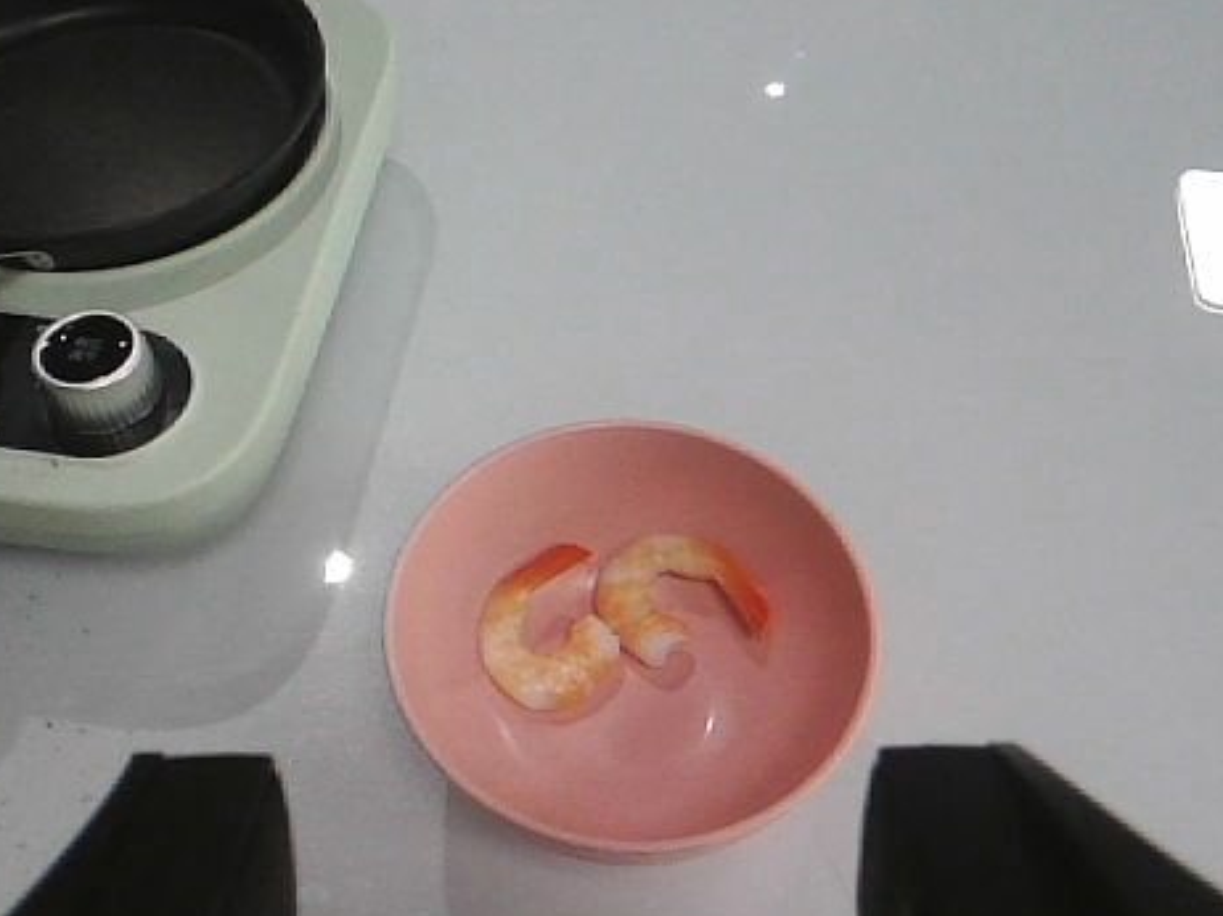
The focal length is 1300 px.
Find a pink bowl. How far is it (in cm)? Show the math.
Location: (694, 750)
Endpoints: (387, 639), (874, 639)
Apparent size = 874 - 387 = 487 px
Real size: about 13.2 cm
Distance = focal length * real size / apparent size = 1300 * 13.2 / 487 = 35.2 cm
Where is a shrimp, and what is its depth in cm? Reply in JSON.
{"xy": [541, 679], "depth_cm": 39.2}
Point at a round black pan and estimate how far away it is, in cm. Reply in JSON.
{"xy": [93, 101], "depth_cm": 48.4}
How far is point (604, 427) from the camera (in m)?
0.392
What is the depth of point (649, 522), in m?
0.411
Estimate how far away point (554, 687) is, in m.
0.392
